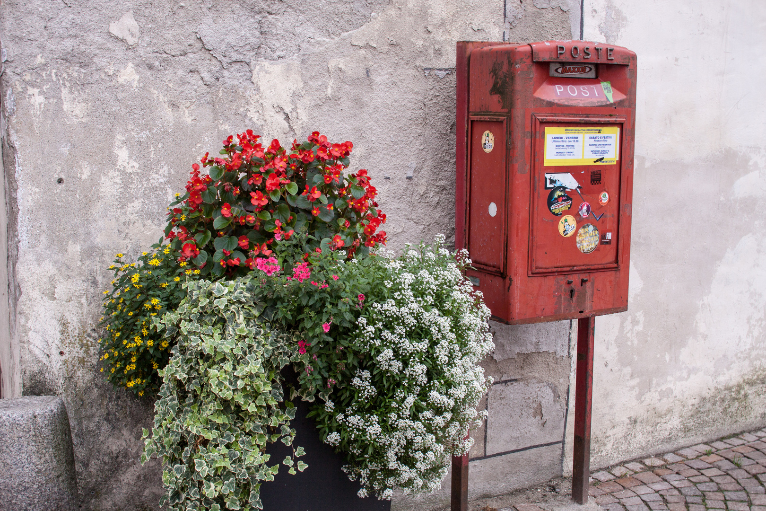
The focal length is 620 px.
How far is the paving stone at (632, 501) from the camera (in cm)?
331.6
